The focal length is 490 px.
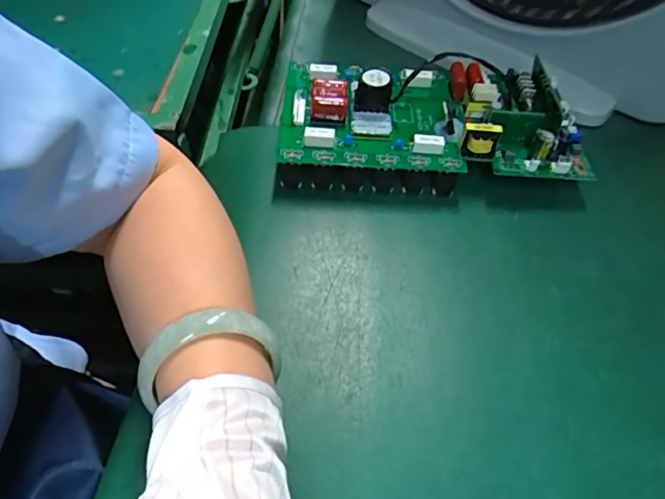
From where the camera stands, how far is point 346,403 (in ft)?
0.923

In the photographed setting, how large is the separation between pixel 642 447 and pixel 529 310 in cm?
9.5

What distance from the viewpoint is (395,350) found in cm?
30.0

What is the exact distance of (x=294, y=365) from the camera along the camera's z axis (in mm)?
293

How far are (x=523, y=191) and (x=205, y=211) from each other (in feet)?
0.787

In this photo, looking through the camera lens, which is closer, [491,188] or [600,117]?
[491,188]

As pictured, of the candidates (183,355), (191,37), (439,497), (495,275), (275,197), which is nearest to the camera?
(183,355)

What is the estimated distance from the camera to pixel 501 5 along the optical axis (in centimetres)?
43.7

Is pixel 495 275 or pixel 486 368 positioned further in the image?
pixel 495 275

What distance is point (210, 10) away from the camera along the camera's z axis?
49.7cm

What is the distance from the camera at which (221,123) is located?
1.885 ft

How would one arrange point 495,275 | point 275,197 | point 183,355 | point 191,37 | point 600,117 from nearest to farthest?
point 183,355 → point 495,275 → point 275,197 → point 600,117 → point 191,37

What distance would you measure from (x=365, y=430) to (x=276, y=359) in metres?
0.068

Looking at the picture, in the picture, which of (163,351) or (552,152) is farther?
(552,152)

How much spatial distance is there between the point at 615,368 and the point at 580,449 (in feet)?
0.196

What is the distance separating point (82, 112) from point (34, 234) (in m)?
0.066

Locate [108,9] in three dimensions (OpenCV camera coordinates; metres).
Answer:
(-0.247, -0.264, 0.540)

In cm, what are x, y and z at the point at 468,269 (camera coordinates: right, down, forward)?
(9.3, 1.4, 33.6)

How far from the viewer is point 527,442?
0.269 metres

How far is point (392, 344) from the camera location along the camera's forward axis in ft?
0.992

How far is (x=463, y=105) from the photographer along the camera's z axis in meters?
0.388

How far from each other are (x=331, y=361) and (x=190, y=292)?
0.096 m

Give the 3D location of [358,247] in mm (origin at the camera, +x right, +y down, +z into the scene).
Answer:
(18, -1, 343)
